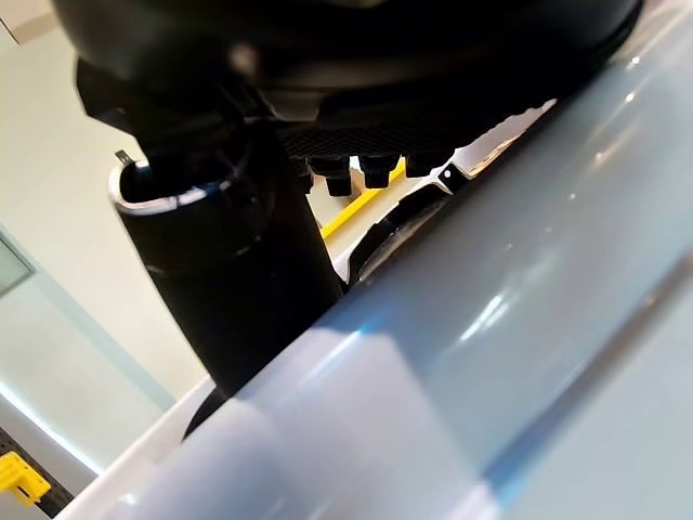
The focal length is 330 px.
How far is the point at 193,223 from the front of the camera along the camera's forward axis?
5.8 cm

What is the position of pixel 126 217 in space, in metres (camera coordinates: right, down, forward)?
(-0.040, -0.010, 0.060)

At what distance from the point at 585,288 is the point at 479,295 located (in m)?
0.018

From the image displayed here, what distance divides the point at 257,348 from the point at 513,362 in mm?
54

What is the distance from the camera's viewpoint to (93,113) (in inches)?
2.44

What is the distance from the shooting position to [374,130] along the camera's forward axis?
0.067 metres

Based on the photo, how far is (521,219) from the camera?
0.200 ft

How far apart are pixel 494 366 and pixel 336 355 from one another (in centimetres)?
2.9

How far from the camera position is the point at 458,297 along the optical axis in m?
0.062

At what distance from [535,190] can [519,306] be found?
2.2 centimetres

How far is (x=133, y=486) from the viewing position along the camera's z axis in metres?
0.258

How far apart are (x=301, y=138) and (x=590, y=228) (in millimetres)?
57

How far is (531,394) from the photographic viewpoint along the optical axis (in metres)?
0.060

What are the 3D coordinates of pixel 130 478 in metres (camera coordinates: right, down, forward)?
(-0.177, 0.171, 0.268)

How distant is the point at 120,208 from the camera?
0.062 metres

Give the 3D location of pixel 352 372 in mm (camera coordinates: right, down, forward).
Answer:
(1, 19, 62)

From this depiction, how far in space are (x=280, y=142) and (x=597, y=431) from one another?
0.260 feet

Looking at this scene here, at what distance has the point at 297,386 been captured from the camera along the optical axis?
63 millimetres
